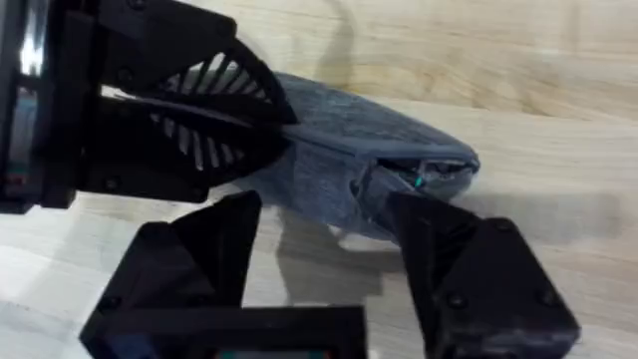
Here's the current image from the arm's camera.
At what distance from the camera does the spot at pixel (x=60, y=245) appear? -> approximately 32.4 centimetres
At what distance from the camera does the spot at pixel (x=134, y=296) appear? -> approximately 11.7 centimetres
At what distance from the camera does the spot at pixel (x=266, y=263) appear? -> approximately 28.5 centimetres
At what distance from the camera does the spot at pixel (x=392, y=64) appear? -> approximately 28.8 centimetres
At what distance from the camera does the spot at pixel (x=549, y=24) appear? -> approximately 26.9 centimetres
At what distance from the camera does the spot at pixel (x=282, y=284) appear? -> approximately 28.1 centimetres
